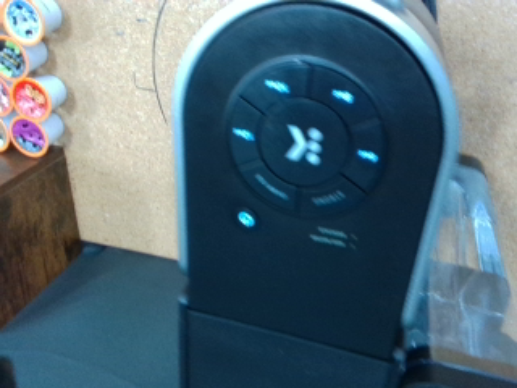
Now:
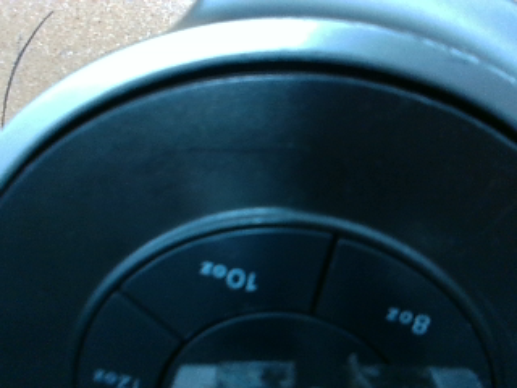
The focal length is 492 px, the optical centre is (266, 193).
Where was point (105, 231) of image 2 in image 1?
[235, 75]
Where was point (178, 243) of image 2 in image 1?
[260, 76]
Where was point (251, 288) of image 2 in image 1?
[285, 89]
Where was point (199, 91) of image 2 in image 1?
[262, 18]
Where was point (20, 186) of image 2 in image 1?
[205, 61]
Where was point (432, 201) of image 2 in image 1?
[346, 49]
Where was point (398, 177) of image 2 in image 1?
[333, 41]
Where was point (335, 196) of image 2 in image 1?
[312, 51]
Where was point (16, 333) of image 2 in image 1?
[207, 120]
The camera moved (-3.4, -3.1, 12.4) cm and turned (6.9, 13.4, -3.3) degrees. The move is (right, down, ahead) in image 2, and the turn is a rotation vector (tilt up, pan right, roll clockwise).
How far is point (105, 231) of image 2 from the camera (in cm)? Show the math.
In image 1: (235, 75)
Lens distortion: small
With the camera's turn undone = (235, 75) rotated by (-6.9, -13.4, 3.3) degrees = (123, 128)
Disparity in y = 128 - 231 = -103 px
Pixels from centre = 128 - 193 = -65 px
Depth = (focal length * move down - pixels from centre * move ahead) / disparity = (492 * (-3.1) - (-65) * 12.4) / (-103) = (-1525.2 - (-806)) / (-103) = -719.2 / (-103) = 7.0 cm
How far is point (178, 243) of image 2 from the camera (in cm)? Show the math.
In image 1: (260, 76)
Lens distortion: small
With the camera's turn undone = (260, 76) rotated by (-6.9, -13.4, 3.3) degrees = (149, 131)
Disparity in y = 131 - 243 = -112 px
Pixels from centre = 131 - 193 = -62 px
Depth = (focal length * move down - pixels from centre * move ahead) / disparity = (492 * (-3.1) - (-62) * 12.4) / (-112) = (-1525.2 - (-768.8)) / (-112) = -756.4 / (-112) = 6.8 cm
